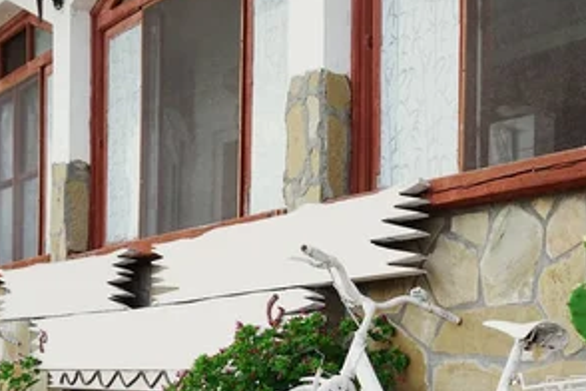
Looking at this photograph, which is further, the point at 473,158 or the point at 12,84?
the point at 12,84

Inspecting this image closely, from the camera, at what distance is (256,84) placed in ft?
17.5

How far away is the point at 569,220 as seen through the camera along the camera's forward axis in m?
3.56

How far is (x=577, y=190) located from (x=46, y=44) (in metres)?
4.80

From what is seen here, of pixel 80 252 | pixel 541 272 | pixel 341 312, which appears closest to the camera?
pixel 541 272

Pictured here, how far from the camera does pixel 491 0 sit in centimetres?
410

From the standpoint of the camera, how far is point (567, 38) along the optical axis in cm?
380

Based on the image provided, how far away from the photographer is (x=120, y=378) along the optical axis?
578 cm

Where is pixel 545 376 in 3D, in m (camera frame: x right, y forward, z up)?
(0.77, 3.53, -0.55)

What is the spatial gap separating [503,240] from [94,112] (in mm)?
3538

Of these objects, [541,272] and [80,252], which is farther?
[80,252]

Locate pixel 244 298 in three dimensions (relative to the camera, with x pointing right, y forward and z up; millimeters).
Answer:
(-201, 4754, -422)

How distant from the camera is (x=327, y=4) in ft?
15.1

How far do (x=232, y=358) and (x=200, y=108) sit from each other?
194 cm

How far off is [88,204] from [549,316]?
3.68 m

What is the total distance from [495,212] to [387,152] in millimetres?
789

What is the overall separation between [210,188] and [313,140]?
1.19 metres

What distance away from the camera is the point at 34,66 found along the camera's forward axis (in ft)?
25.0

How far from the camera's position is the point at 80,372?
613 centimetres

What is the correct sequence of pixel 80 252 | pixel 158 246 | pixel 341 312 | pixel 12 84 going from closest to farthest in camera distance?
pixel 341 312 → pixel 158 246 → pixel 80 252 → pixel 12 84

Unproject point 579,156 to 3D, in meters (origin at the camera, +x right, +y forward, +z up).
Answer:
(0.85, 3.48, 0.11)

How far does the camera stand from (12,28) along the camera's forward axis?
8031mm
